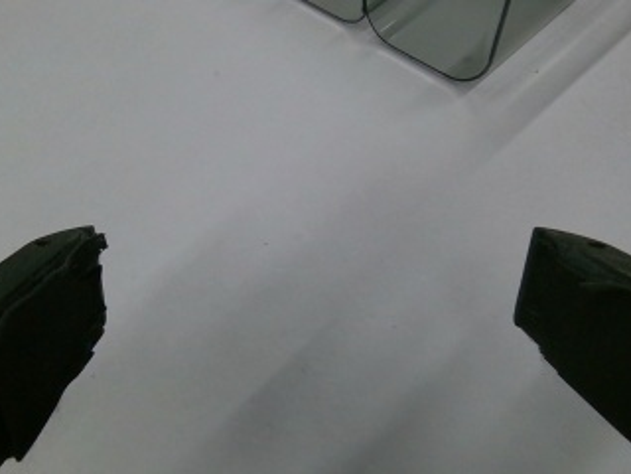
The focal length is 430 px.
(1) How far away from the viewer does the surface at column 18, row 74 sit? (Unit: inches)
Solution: 8.7 inches
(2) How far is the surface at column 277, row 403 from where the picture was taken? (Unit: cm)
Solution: 12.9 centimetres
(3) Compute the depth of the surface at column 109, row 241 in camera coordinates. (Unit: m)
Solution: 0.163 metres
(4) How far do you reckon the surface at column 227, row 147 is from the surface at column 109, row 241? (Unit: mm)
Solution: 61 millimetres
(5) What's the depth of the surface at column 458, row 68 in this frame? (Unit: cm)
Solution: 16.9 centimetres
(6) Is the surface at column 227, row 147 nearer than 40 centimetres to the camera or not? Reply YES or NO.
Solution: YES
